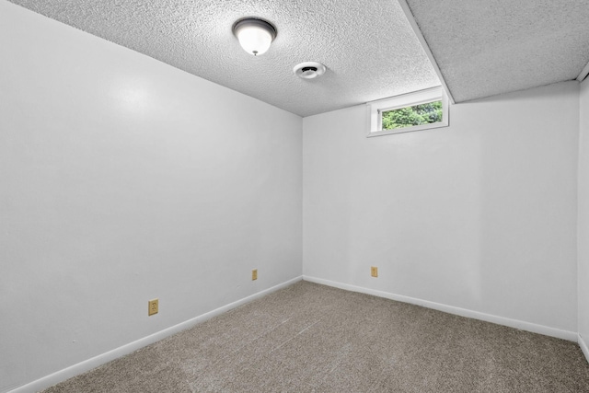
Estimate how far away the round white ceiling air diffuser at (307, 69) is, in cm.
219.9
